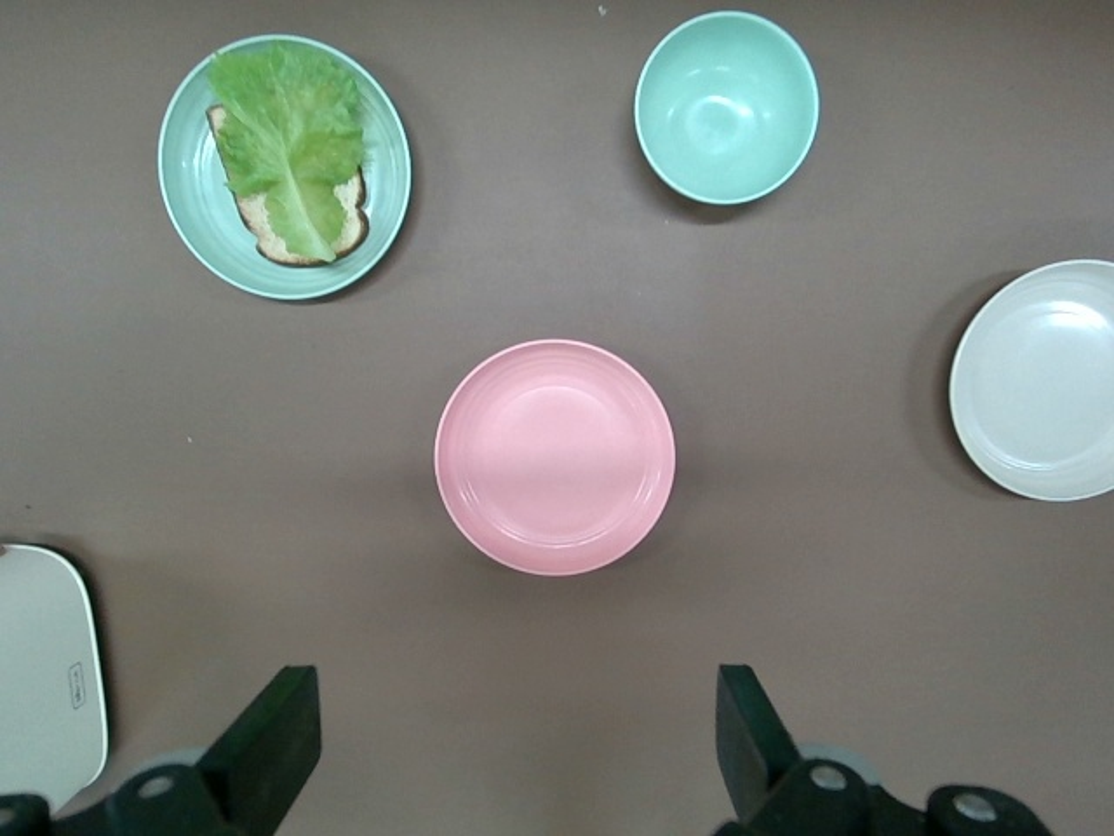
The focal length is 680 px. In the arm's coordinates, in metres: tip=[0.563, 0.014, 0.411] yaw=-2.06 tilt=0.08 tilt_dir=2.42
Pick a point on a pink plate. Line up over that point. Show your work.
Pink plate: at (554, 436)
Spot straight below the gripper: (559, 418)
Gap right in the image ≈ -0.005 m
Gap up in the image ≈ -0.015 m
Image right, in the arm's axes = (cos(yaw), sin(yaw)) = (cos(-2.06), sin(-2.06)) = (-0.470, -0.883)
Image up, in the arm's axes = (-sin(yaw), cos(yaw)) = (0.883, -0.470)
Move = gap right · image right + gap up · image up = -0.005 · (-0.470, -0.883) + (-0.015) · (0.883, -0.470) = (-0.011, 0.011) m
Target = tip + move = (0.563, 0.014) + (-0.011, 0.011) = (0.552, 0.025) m
Distance to move = √((-0.011)² + 0.011²) = 0.016 m
Lined up already (within 0.02 m)? 0.016 < 0.02, so yes
